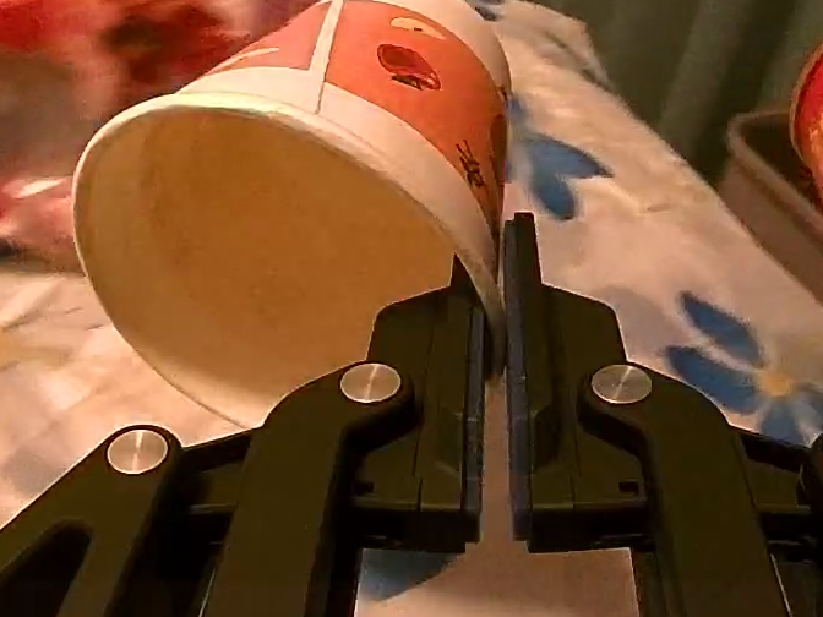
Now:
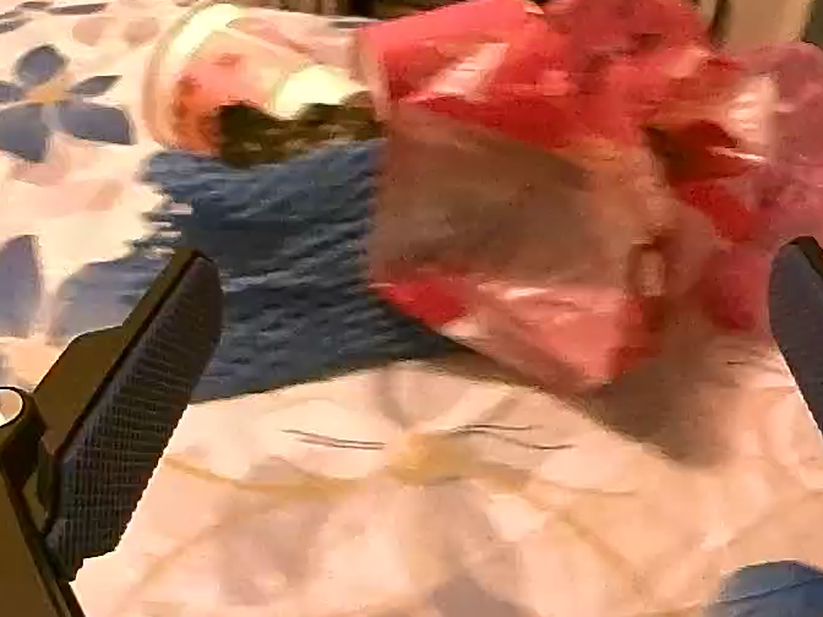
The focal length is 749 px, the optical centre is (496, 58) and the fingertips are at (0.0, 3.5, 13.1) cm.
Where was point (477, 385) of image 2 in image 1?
[30, 278]
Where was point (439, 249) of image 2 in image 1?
out of view
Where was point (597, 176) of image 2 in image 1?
[78, 69]
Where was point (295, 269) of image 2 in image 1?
out of view
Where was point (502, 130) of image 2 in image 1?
out of view
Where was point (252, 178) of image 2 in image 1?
out of view
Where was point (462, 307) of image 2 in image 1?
out of view
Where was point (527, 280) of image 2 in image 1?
[38, 175]
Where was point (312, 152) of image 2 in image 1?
out of view
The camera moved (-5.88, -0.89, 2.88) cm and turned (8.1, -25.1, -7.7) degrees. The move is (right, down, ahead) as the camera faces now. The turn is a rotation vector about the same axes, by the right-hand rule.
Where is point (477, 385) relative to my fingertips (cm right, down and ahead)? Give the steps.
In image 1: (30, 278)
Lens distortion: too large to triangulate
Depth ≈ 20.6 cm
Right of the camera ≈ -0.6 cm
Down from the camera ≈ 9.6 cm
From the fingertips = (right, down, depth) − fingertips = (-0.6, 9.6, 20.6) − (0.0, 3.5, 13.1) = (-0.6, 6.1, 7.5) cm
Between the fingers? no
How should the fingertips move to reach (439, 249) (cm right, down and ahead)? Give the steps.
In image 1: out of view, so can't triangulate
Depth ≈ 20.6 cm
Right of the camera ≈ -1.6 cm
Down from the camera ≈ 5.4 cm
From the fingertips = (right, down, depth) − fingertips = (-1.6, 5.4, 20.6) − (0.0, 3.5, 13.1) = (-1.6, 1.9, 7.5) cm
Between the fingers? no
